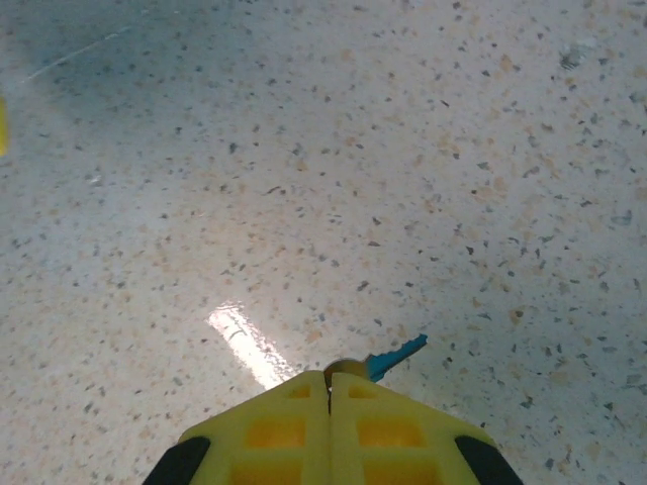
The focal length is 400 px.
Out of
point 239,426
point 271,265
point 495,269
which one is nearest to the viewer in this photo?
point 239,426

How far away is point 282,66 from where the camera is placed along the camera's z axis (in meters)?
0.148

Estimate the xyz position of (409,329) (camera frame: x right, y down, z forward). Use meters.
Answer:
(0.027, 0.027, 0.126)

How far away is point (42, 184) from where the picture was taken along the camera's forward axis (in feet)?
0.607

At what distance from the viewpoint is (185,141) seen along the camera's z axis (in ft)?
0.525

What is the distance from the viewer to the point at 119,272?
166 mm

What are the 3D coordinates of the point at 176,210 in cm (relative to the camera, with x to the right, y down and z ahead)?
(-6.0, -1.4, 15.9)

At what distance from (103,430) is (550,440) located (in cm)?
16.5

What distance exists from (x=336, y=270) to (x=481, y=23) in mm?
93

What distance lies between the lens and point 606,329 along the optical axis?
10.9cm

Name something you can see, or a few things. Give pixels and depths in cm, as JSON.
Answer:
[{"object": "key", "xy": [392, 357], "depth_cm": 12.7}]

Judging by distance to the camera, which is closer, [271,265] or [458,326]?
[458,326]

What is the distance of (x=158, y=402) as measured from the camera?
0.507 feet

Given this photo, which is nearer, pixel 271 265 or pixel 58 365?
pixel 271 265

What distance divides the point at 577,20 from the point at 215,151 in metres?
0.128

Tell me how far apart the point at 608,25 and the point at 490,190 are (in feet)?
0.188

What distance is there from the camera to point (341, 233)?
13.6 cm

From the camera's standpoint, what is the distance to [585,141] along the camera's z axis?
0.375 ft
